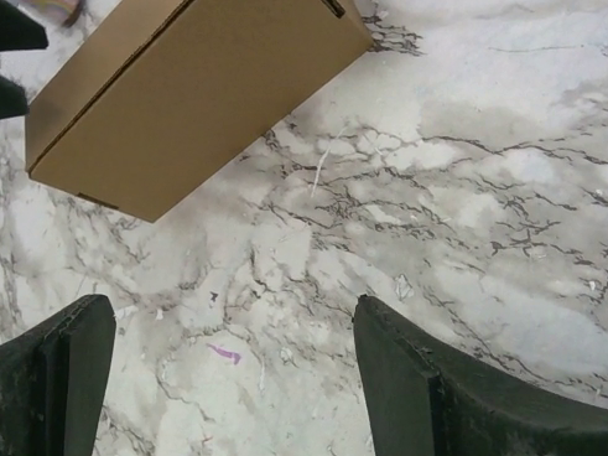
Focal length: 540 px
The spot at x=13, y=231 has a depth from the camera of 47.1 cm.
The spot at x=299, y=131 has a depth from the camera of 30.3 cm.
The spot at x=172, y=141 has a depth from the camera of 29.9 cm.
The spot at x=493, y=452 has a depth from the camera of 6.6 cm.
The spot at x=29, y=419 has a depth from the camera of 8.9 cm.
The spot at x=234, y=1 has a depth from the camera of 24.0 cm.
